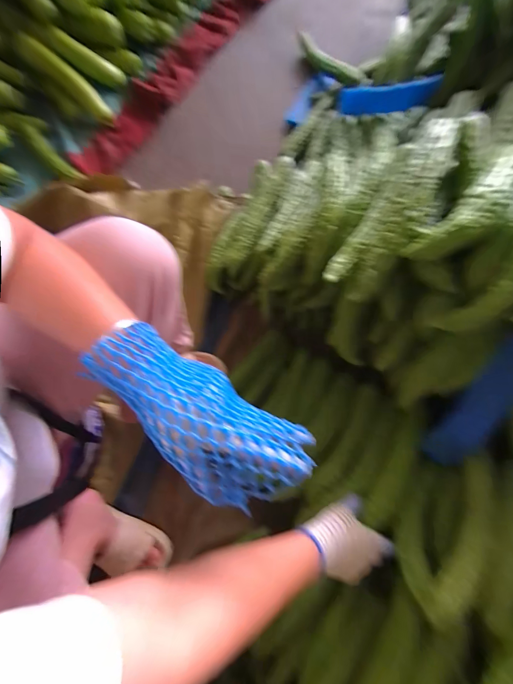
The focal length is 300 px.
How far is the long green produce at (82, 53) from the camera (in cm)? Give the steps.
Endpoints: (37, 28), (124, 86)
Real span: about 29.1 cm
Span in the image = sqrt((124 - 37)^2 + (86 - 28)^2) = 105 px
Distance from the camera = focal length * real span / span in the image = 300 * 29.1 / 105 = 83.1 cm
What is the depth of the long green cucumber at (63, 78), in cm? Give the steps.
Endpoints: (13, 36), (113, 119)
Real span: about 36.1 cm
Span in the image = sqrt((113 - 13)^2 + (119 - 36)^2) = 130 px
Distance from the camera = focal length * real span / span in the image = 300 * 36.1 / 130 = 83.3 cm
